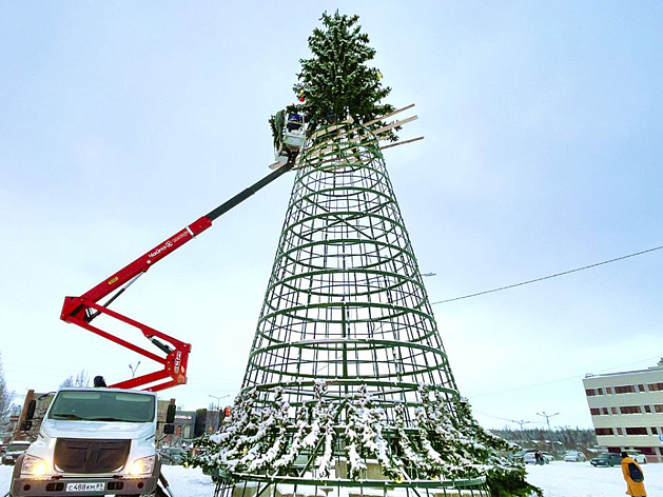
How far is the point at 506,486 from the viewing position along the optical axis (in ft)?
15.8

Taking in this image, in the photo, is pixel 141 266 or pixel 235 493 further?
pixel 141 266

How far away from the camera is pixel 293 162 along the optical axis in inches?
494

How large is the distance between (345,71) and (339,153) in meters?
1.83

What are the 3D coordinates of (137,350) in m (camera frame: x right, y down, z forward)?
(-6.88, 3.58, 13.98)

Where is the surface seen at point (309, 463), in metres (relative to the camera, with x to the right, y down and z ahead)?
(-0.24, 2.19, 4.13)

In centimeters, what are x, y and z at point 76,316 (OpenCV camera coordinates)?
(-915, 242, 1402)

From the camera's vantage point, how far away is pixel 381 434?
4221mm

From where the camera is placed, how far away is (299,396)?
226 inches

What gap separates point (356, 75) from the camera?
25.6ft

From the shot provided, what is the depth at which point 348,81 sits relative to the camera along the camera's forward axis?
7.65 metres

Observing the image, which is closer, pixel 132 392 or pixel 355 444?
pixel 355 444

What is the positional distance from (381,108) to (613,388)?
6861cm

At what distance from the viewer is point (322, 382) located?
182 inches

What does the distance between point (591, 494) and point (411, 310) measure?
769 centimetres

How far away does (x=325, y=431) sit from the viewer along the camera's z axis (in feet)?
14.1

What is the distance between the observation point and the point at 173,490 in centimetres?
878

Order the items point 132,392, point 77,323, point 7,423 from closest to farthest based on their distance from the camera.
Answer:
point 132,392 < point 77,323 < point 7,423

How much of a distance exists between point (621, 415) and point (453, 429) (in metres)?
69.3

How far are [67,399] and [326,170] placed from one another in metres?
6.46

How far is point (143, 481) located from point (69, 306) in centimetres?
984

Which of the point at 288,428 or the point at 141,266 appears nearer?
the point at 288,428

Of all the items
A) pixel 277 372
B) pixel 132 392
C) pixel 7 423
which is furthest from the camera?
pixel 7 423
